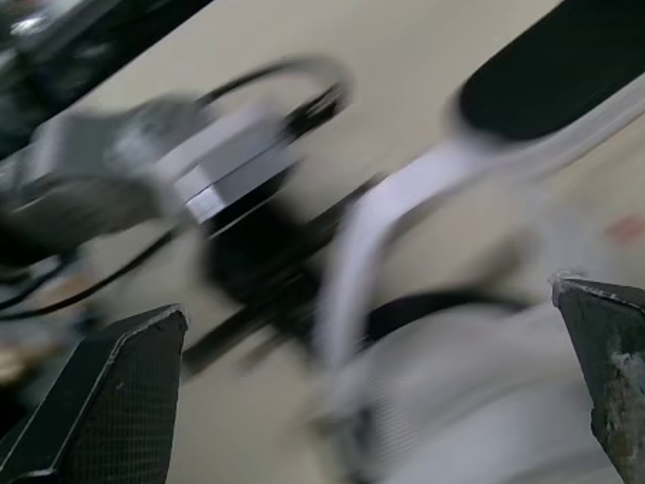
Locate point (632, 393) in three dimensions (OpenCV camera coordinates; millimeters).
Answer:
(44, 22, 77)

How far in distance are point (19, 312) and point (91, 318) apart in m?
0.056

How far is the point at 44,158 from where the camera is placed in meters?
0.289

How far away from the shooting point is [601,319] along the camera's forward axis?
86mm

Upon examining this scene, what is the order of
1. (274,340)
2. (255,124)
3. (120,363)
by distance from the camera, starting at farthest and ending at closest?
(274,340) → (255,124) → (120,363)

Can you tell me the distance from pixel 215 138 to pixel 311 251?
6.4cm

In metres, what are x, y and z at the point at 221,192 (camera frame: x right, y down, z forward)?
(-0.036, -0.018, 0.201)

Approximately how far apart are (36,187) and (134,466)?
0.807 ft

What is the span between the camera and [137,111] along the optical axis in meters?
0.306

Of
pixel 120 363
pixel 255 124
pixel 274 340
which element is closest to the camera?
pixel 120 363

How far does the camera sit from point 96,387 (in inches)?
2.69

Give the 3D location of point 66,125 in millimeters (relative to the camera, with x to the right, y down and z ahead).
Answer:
(-141, -64, 309)

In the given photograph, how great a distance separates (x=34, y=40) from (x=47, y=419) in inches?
50.90

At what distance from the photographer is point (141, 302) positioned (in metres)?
0.358

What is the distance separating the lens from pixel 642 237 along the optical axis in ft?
0.761

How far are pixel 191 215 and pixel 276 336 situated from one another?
0.349ft

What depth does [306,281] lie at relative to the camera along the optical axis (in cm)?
23.7

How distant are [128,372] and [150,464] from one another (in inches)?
0.61

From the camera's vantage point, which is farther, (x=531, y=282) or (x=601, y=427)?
(x=531, y=282)

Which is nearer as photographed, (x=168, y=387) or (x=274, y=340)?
(x=168, y=387)

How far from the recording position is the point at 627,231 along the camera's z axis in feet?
0.776

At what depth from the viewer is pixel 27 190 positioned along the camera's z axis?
0.284 meters

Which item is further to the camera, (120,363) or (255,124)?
(255,124)
